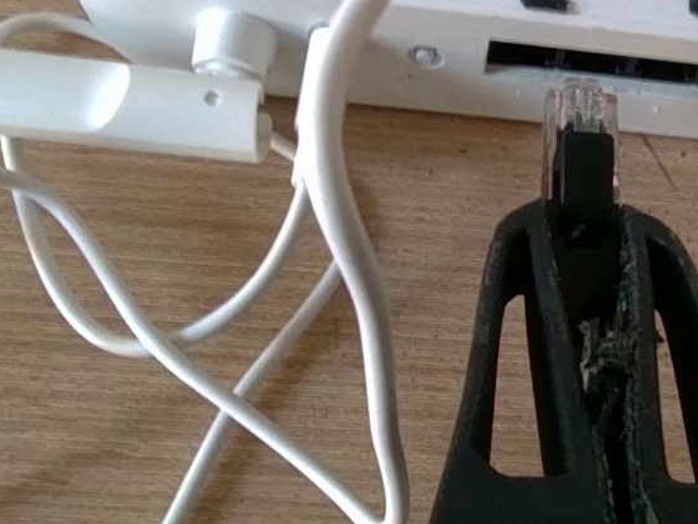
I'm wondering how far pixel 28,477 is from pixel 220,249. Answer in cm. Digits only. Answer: 5.3
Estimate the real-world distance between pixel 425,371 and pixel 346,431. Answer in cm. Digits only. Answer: 1.9
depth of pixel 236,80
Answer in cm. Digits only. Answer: 15.2
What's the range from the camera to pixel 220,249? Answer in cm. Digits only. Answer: 17.2
